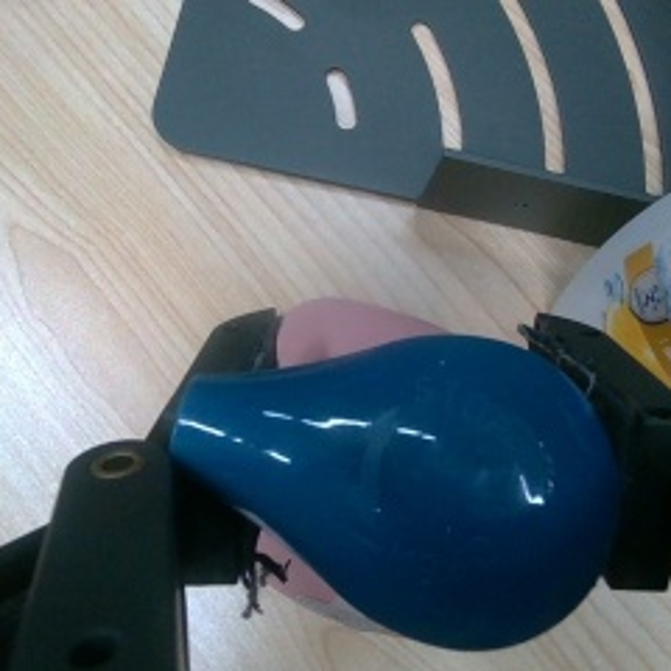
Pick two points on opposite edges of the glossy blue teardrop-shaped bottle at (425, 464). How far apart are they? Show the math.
Physical span: about 4.3 cm
Edge pixels: (307, 366), (583, 594)
Span in pixels = sqrt((583 - 307)^2 + (594 - 366)^2) = 358 px
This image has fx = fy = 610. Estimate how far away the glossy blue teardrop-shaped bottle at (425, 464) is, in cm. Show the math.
Depth = focal length * physical span / span in pixels = 610 * 4.3 / 358 = 7.3 cm
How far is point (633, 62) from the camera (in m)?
0.245
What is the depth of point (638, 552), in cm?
7.8
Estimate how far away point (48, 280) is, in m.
0.209
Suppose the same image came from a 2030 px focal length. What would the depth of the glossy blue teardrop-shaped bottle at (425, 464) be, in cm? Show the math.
Depth = focal length * physical span / span in pixels = 2030 * 4.3 / 358 = 24.4 cm
